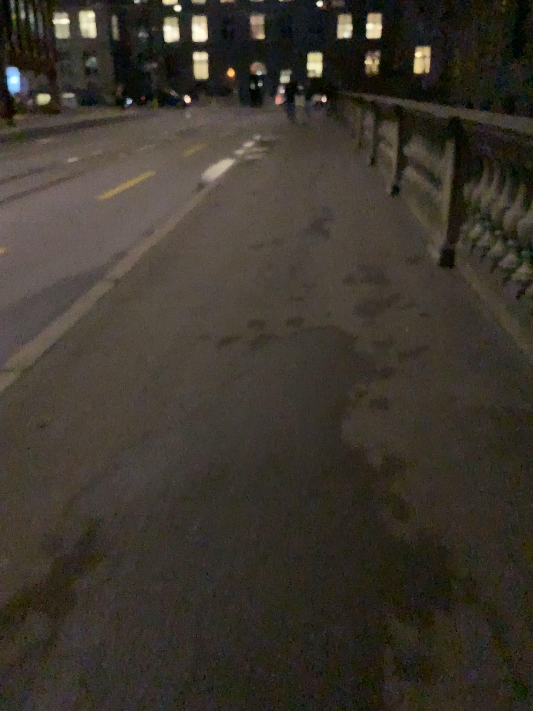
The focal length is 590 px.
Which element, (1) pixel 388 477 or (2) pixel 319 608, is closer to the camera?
(2) pixel 319 608

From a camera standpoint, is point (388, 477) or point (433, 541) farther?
point (388, 477)

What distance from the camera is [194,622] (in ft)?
5.19

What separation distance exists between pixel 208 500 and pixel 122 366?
1281mm

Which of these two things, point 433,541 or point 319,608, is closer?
point 319,608

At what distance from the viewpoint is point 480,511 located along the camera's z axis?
194 centimetres

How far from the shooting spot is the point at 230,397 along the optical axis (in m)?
2.77

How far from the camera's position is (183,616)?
160 centimetres

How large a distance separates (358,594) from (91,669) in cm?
72

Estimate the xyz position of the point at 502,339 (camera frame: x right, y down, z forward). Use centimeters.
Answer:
(127, -5, 319)

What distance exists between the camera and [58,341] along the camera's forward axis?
3.52 m

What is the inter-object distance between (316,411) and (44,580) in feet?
4.24

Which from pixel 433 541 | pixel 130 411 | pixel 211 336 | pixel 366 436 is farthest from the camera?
pixel 211 336

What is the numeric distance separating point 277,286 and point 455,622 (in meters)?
3.04

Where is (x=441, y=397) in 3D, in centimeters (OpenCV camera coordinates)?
(79, 22, 266)

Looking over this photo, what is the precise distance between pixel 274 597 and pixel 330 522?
0.36 meters

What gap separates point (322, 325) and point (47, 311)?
6.65ft

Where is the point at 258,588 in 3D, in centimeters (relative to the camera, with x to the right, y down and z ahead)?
(-2, 68, 168)

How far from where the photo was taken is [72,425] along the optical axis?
8.48 ft

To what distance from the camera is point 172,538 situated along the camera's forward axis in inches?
74.4

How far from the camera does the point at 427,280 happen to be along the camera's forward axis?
13.9 feet

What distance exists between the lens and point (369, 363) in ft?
9.92

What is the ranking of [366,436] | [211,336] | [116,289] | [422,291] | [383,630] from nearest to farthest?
[383,630]
[366,436]
[211,336]
[422,291]
[116,289]
